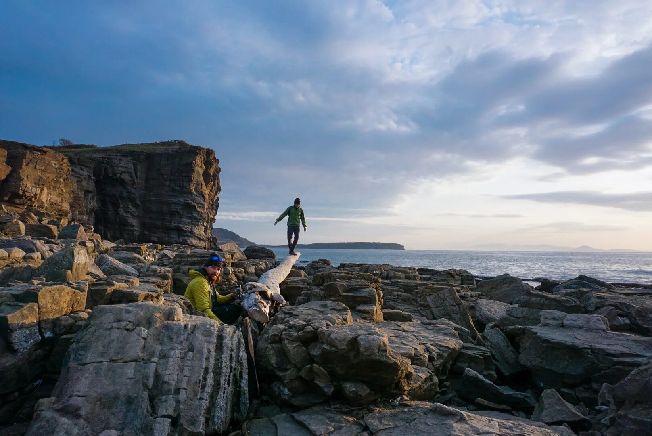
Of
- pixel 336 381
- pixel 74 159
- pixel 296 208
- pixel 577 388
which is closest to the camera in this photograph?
pixel 336 381

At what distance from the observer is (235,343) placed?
5.06 m

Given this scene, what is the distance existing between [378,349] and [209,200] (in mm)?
53297

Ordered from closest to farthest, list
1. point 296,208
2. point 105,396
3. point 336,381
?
1. point 105,396
2. point 336,381
3. point 296,208

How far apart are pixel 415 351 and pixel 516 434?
2.09m

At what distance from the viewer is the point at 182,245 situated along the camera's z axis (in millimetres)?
42688

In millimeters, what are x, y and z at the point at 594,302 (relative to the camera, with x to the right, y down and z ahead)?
(8353, 2646, 10906)

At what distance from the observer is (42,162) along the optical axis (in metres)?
36.1

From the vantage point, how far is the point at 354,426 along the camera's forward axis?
14.4 feet

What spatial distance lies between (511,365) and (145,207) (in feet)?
165

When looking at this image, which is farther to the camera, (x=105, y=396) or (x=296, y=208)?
(x=296, y=208)

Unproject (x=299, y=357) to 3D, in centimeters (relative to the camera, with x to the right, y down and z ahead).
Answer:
(-40, 210, 529)

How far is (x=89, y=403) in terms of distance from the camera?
3846 millimetres

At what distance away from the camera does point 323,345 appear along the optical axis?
206 inches

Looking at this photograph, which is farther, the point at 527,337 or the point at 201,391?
the point at 527,337

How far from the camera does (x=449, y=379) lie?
6.54m

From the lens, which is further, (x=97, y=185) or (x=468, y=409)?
(x=97, y=185)

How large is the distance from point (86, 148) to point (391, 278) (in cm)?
6064

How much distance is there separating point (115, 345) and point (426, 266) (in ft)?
219

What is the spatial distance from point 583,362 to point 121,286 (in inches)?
333

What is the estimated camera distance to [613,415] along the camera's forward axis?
15.5 feet

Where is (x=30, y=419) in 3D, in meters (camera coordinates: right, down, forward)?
(-3.62, 2.47, 4.30)

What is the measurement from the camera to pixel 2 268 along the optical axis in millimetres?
7340
